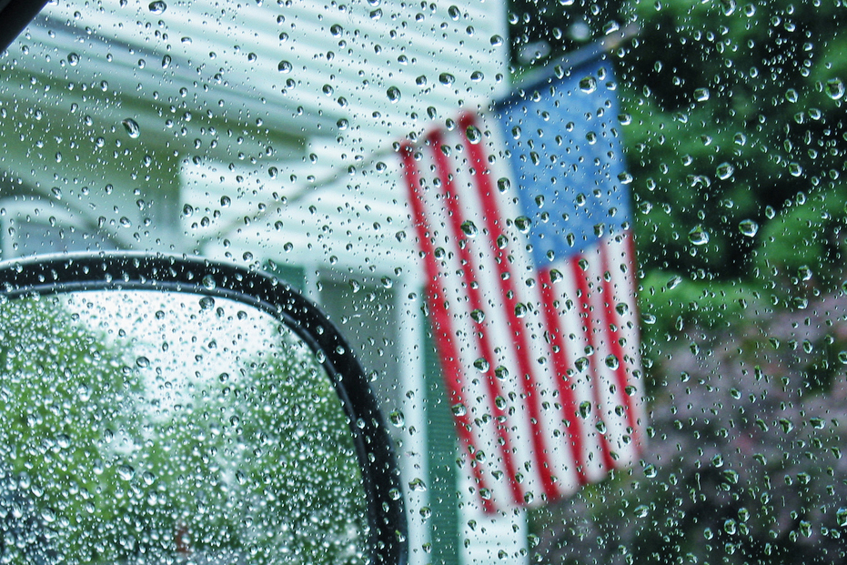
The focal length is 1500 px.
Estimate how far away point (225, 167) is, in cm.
450.0
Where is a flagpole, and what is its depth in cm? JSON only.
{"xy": [387, 152], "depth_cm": 486.1}
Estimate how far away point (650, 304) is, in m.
4.950
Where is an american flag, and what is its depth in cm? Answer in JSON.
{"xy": [533, 286], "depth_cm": 488.6}
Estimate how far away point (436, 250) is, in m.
4.939
